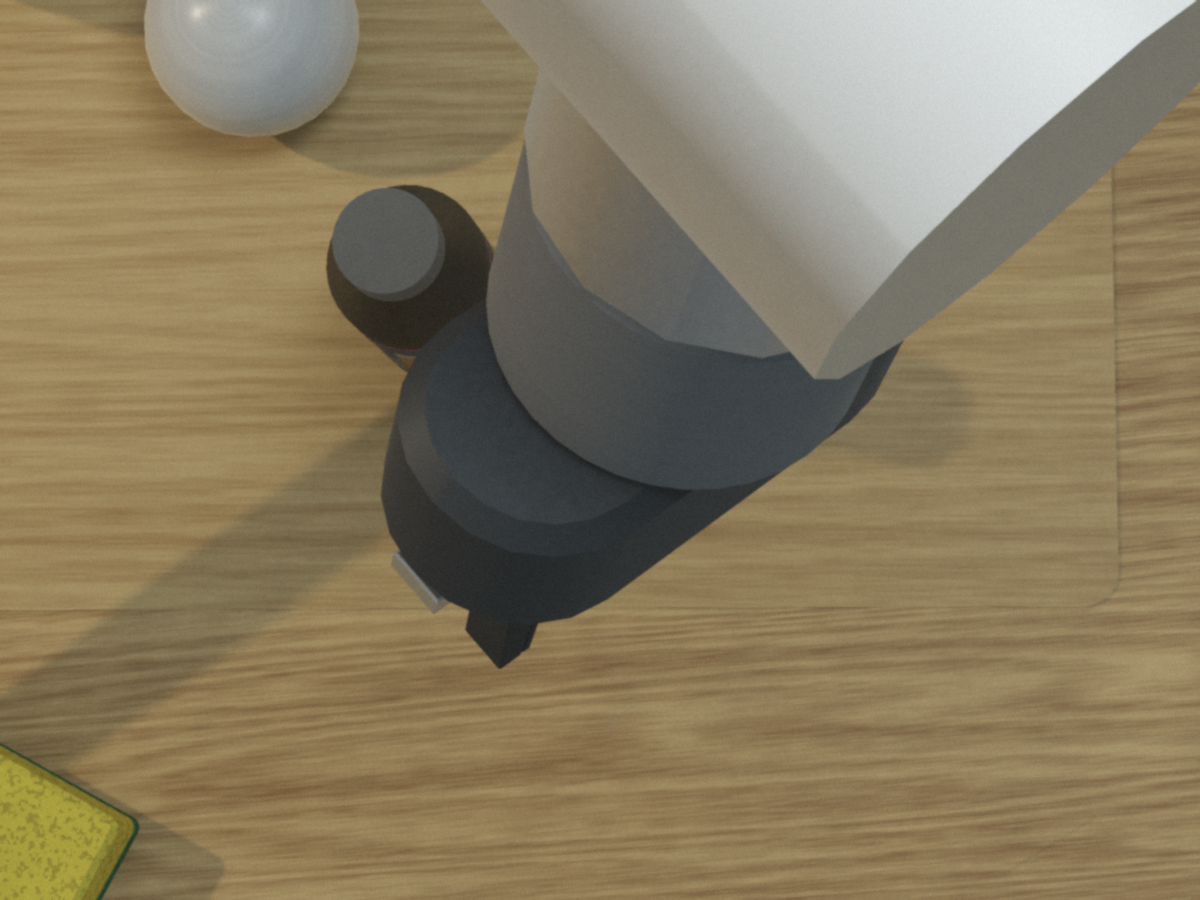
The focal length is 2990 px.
By how much does the camera's distance to pixel (x=973, y=414) exceed its distance to pixel (x=624, y=179)?
18.5 inches

How far off is the bottle near (x=406, y=266) from whoever took this picture?
32.8 inches

Which of these is closer to the viewer: pixel (x=331, y=282) or pixel (x=1050, y=97)?
pixel (x=1050, y=97)

Report the depth value at pixel (x=406, y=659).
37.0 inches

What's the camera depth reading for pixel (x=185, y=85)?
35.9 inches

How far is pixel (x=483, y=283) from me, looking through this camera?
34.1 inches

Please give distance of pixel (x=1050, y=97) from the bottle near (x=406, y=266).
17.9 inches

